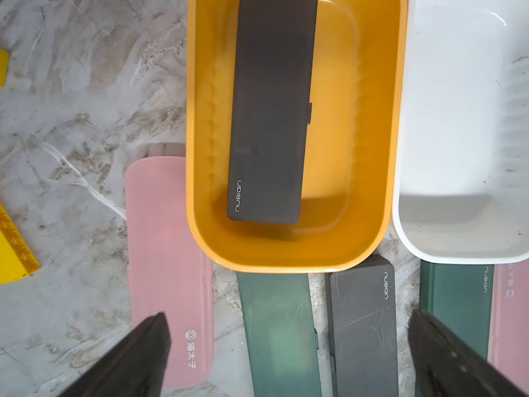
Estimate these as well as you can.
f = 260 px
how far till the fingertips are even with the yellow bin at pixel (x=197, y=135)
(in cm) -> 13.2 cm
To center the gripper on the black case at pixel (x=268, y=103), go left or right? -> Left
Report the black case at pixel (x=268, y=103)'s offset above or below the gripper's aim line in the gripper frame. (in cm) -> Up: 3.7 cm
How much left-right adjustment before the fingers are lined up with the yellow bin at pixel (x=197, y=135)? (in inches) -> Left: 2.8 in
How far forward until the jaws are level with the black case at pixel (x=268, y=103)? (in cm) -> 17.1 cm
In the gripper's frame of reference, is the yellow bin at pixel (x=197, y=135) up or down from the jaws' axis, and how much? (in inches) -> Up: 0.9 in
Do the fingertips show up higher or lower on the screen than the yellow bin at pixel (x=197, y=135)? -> Lower
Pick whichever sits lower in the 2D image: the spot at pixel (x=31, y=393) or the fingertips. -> The spot at pixel (x=31, y=393)
